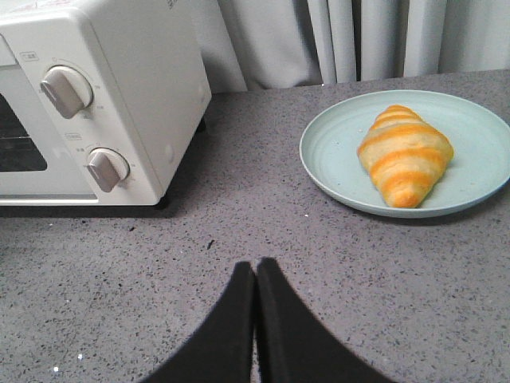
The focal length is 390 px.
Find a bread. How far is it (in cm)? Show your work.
Pixel: (404, 153)
Edges: (367, 131), (433, 184)
Size in the image = sqrt((433 - 367)**2 + (184 - 131)**2) = 85 px
True size ~ 8.0 cm
Depth = focal length * true size / size in the image = 390 * 8.0 / 85 = 36.7 cm
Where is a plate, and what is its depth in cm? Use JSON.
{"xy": [476, 171], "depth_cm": 36.6}
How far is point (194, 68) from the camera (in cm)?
45.2
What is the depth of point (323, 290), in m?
0.306
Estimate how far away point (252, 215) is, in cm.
38.3
